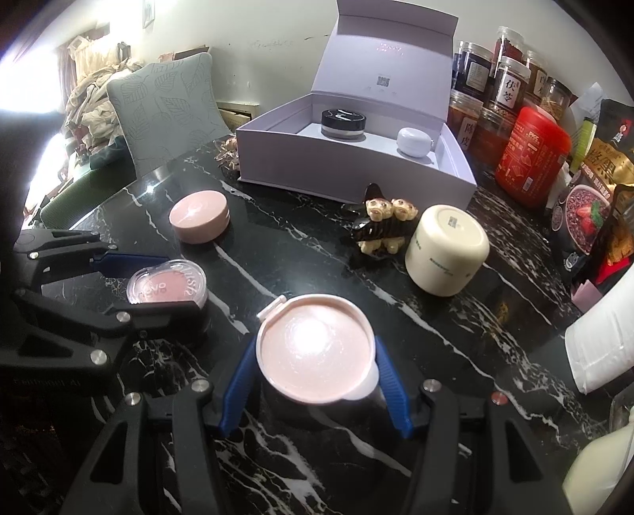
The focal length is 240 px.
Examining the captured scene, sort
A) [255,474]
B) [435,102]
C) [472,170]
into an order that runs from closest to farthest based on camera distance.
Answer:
1. [255,474]
2. [435,102]
3. [472,170]

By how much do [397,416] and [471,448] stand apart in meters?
0.084

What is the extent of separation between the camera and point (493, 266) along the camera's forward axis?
183 millimetres

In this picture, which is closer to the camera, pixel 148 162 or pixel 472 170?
pixel 472 170

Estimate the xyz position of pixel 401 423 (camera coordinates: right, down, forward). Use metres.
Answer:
(0.029, 0.051, 0.068)

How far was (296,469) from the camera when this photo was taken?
0.303 feet

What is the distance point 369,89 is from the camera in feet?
0.968

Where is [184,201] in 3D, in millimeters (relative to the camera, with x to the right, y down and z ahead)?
(-111, -62, 178)

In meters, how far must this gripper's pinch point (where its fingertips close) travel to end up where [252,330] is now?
0.040

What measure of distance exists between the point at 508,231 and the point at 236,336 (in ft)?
0.999

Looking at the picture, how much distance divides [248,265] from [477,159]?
0.410 metres

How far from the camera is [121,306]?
86mm

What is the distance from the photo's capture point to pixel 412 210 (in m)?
0.156

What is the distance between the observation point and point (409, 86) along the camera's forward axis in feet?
0.913

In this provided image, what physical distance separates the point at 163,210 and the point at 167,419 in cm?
20.9

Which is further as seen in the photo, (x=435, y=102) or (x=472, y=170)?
(x=472, y=170)

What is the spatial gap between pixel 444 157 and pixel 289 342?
0.990 feet

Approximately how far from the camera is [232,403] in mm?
73

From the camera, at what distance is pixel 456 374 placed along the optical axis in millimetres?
125

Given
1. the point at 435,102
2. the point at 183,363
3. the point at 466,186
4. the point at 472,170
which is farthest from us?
the point at 472,170

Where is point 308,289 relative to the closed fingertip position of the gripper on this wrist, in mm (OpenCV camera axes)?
(-6, -27, 30)

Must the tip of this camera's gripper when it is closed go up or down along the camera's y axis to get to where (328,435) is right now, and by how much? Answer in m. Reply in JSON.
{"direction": "down", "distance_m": 0.046}

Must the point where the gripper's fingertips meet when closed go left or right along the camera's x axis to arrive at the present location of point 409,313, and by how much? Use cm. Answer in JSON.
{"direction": "right", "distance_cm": 6.1}

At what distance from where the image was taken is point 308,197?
221mm

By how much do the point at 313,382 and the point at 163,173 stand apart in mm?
307

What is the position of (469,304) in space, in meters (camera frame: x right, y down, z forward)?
(0.117, 0.023, 0.157)

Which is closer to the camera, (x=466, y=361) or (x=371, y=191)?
(x=466, y=361)
